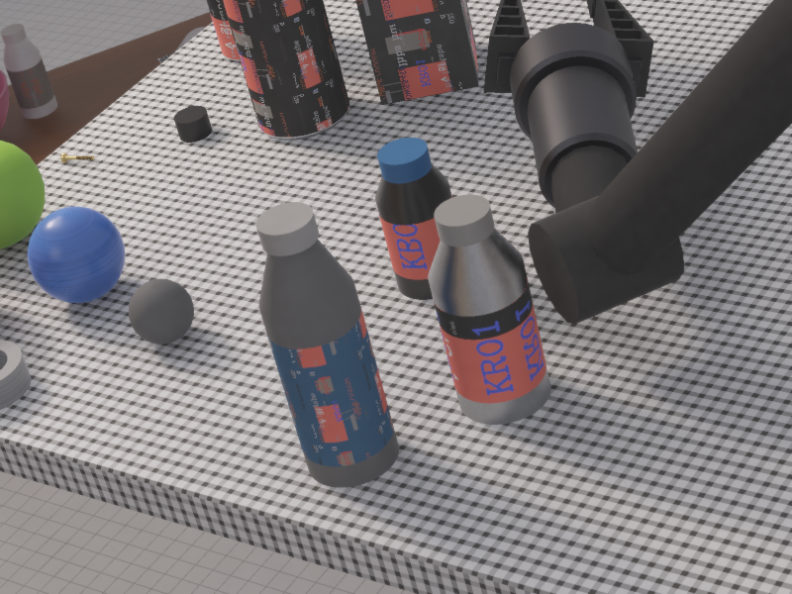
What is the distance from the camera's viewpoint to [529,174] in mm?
1370

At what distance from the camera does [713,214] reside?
4.221 feet

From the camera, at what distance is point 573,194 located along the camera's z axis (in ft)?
3.872

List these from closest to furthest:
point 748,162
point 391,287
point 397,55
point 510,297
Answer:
point 748,162 < point 510,297 < point 391,287 < point 397,55

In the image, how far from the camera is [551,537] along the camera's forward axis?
1077 mm

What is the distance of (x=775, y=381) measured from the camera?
114.1 cm

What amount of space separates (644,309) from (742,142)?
22.5 centimetres

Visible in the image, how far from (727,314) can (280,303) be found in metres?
0.272

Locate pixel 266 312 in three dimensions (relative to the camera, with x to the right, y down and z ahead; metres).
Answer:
(-0.067, 0.008, 1.095)

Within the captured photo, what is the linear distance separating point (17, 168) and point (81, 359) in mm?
169

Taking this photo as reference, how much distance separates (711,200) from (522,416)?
0.561 ft

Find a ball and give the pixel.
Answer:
(160, 311)

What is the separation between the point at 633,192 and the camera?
1086 mm

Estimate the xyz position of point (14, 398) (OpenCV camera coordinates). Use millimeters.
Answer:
(-230, 61, 1280)

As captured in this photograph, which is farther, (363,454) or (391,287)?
(391,287)

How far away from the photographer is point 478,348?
3.720ft

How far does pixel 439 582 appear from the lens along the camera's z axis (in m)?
1.089

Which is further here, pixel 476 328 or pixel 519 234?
pixel 519 234
